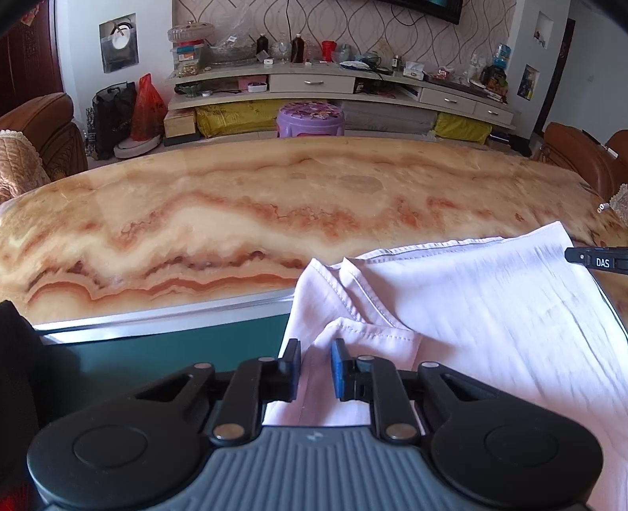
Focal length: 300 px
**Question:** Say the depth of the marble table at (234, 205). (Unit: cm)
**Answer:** ~29.1 cm

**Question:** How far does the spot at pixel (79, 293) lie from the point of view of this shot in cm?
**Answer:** ~19.8 cm

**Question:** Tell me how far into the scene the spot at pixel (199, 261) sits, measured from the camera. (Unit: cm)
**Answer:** ~23.5 cm

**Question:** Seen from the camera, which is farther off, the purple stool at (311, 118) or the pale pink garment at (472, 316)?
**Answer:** The purple stool

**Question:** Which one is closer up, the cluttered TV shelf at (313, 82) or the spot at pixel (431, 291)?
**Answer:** The spot at pixel (431, 291)

